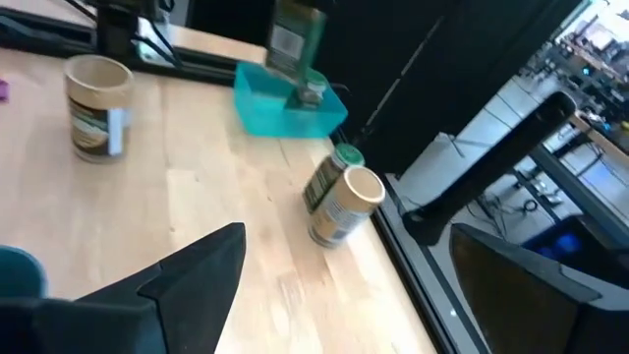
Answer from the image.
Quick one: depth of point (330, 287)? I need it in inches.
Depth: 16.0 inches.
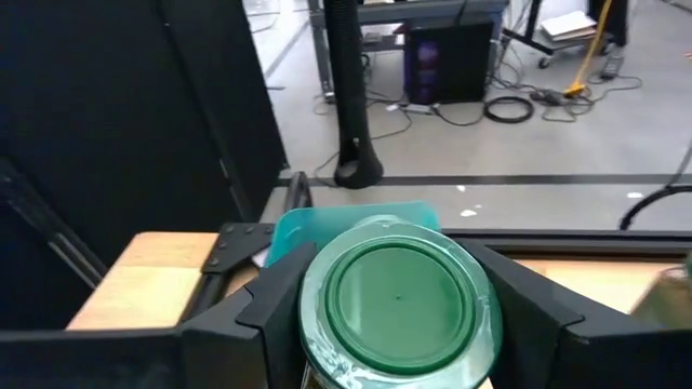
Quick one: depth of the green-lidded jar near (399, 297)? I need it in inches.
Depth: 3.1 inches.
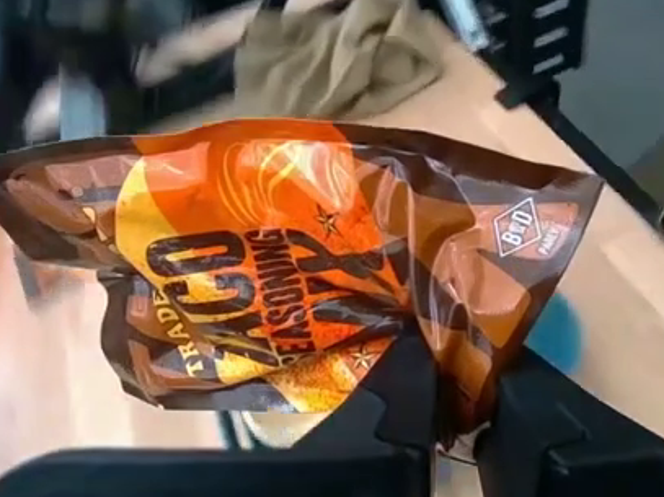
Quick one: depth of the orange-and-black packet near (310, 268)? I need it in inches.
Depth: 4.0 inches.
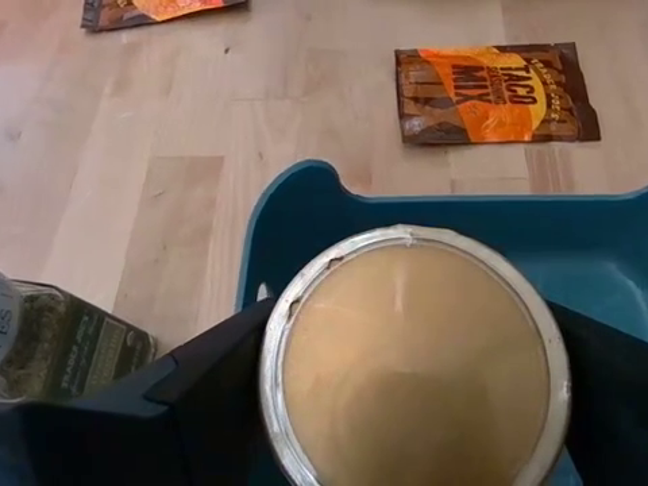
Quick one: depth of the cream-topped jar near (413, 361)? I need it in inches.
Depth: 3.1 inches.
